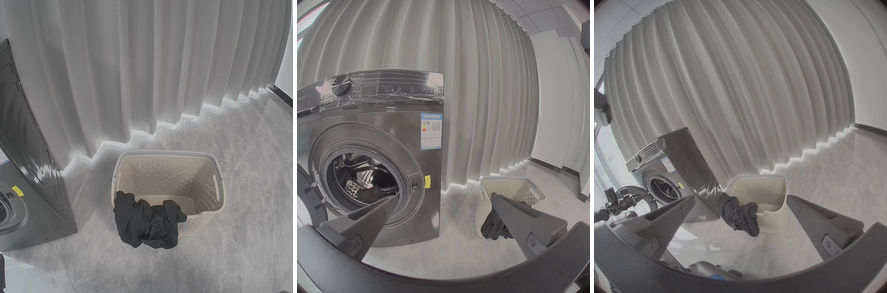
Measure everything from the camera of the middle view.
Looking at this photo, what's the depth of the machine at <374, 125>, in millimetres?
232 mm.
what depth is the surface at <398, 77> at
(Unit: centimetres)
22.1 cm.
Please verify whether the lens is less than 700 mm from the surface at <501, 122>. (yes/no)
No.
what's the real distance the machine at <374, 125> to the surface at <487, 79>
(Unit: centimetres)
103.2 cm.
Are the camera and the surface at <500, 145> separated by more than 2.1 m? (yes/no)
No.
